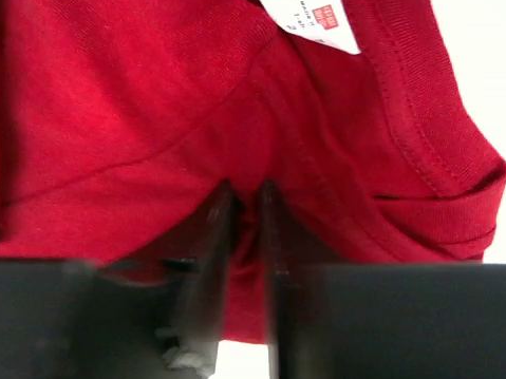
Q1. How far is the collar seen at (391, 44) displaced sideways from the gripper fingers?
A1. I'd say 4.3 centimeters right.

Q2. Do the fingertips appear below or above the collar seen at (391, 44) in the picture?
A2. In the picture, the fingertips are below the collar seen at (391, 44).

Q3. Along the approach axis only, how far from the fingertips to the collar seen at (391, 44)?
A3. 1.8 centimeters from the fingertips.

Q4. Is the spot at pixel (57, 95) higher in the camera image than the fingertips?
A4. Yes.

